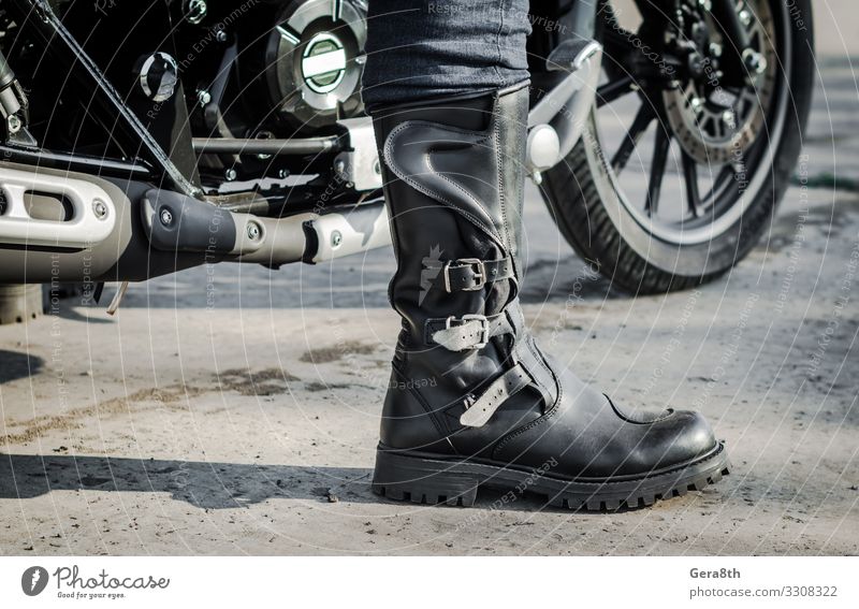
Measured point to point, the black leather boot at 489,346 and the wheel spoke at 657,170 are 0.9 m apart.
The camera depth at the boot heel at 422,480 is 1.6 m.
The boot shaft at 453,204 appears at a camera distance of 1.5 m.
In this photo, of the wheel spoke at 657,170 and the boot strap at 466,331, the more distant one is the wheel spoke.
Of the spot at 194,236 and the spot at 271,349, the camera is farther from the spot at 271,349.
